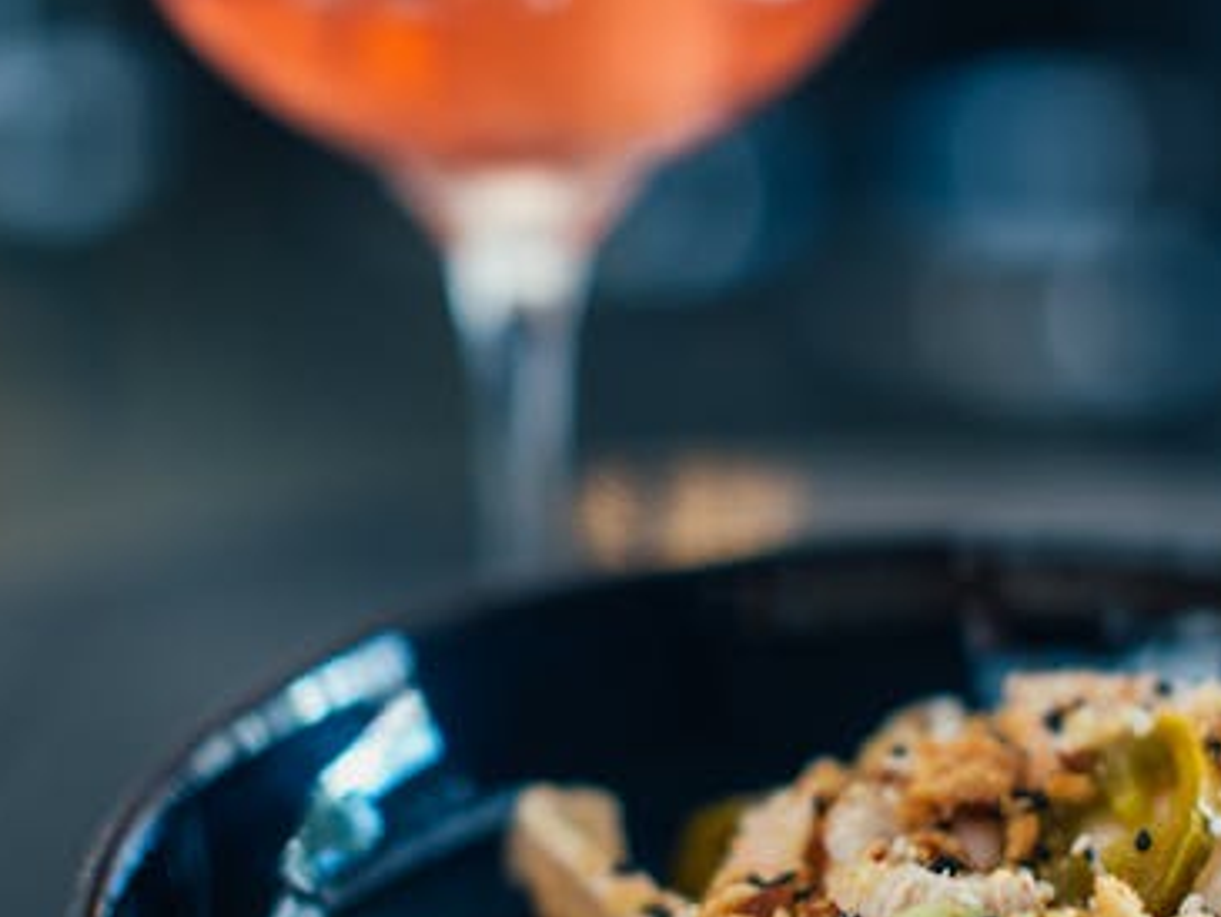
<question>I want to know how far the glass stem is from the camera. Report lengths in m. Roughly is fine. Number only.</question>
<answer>0.66</answer>
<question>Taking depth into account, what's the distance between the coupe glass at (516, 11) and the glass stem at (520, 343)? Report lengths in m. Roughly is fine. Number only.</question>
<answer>0.06</answer>
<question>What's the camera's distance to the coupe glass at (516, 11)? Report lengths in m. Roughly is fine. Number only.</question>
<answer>0.61</answer>
